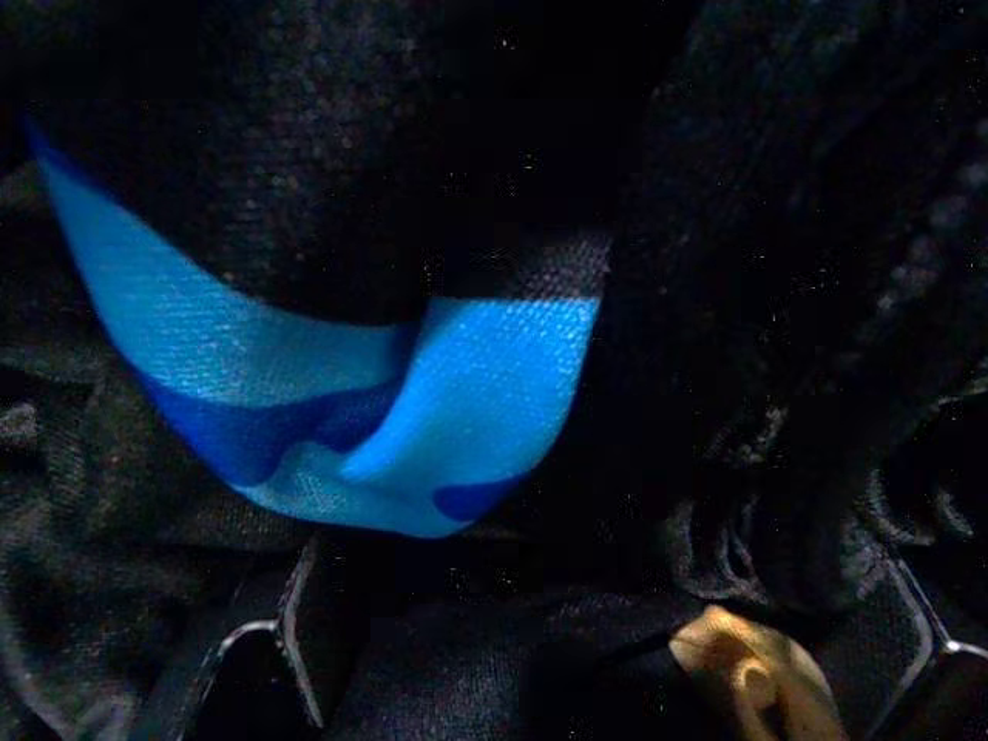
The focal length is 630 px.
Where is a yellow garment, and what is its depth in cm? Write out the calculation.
Position in the image: (749, 667)
Edges: (727, 714), (804, 650)
Size in the image = √((804 − 727)² + (714 − 650)²) = 100 px
Actual size ≈ 1.3 cm
Depth = focal length × actual size / size in the image = 630 × 1.3 / 100 = 8.2 cm
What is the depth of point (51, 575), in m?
0.079
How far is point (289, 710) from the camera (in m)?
0.067
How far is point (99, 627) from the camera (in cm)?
8.2
